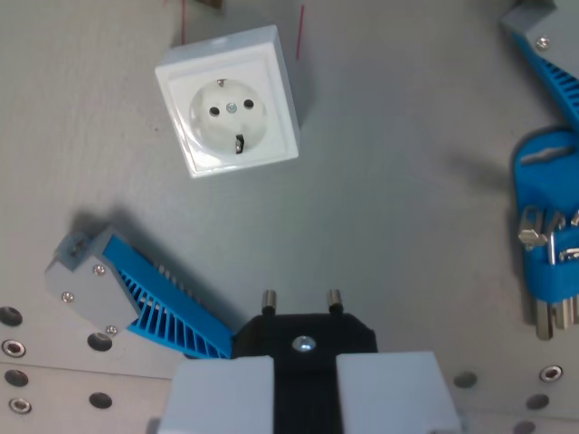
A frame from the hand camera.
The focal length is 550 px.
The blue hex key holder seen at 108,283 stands 42mm high.
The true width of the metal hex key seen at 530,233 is 14mm.
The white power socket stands 52mm high.
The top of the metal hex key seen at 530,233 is 52mm above the table.
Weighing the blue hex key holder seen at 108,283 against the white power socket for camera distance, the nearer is the white power socket.
